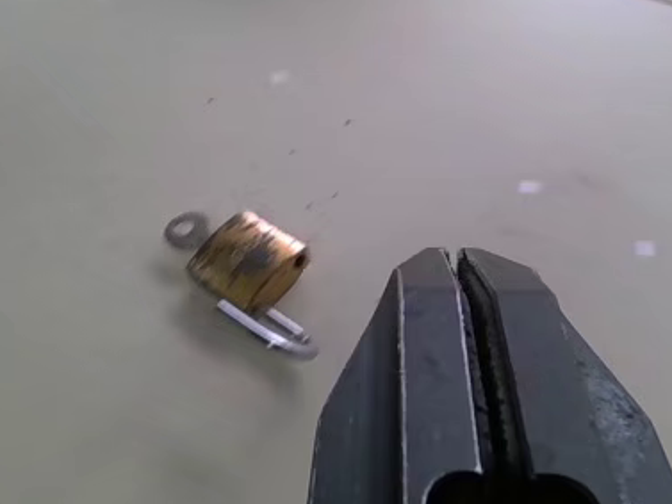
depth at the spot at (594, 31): 24 cm
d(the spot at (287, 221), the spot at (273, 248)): 2 cm
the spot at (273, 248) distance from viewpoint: 19 cm
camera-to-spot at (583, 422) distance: 6 cm
